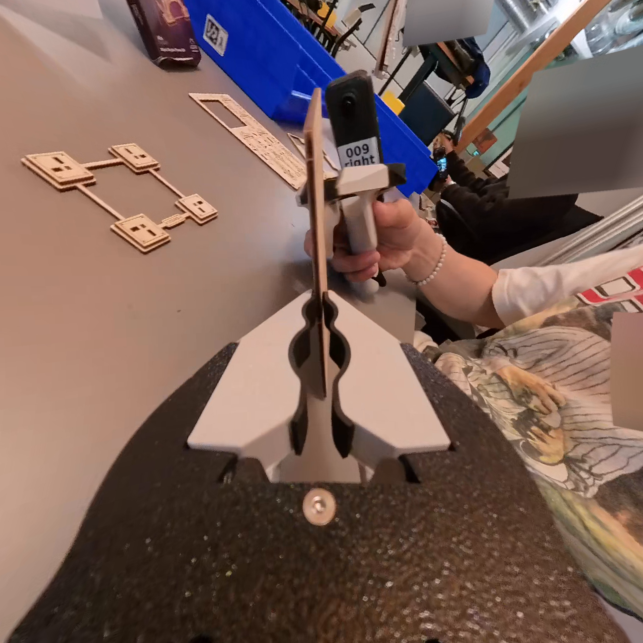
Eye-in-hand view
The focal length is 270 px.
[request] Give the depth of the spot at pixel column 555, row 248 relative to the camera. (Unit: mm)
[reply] 3160 millimeters or so.
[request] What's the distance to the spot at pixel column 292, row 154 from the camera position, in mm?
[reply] 419 millimeters, roughly.
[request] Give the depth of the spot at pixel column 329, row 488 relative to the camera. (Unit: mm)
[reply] I'd say 53 millimeters.
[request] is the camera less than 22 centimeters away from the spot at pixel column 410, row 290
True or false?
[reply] False
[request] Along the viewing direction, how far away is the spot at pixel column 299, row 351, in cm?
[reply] That's 10 centimeters.
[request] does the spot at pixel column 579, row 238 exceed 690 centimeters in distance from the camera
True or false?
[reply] False
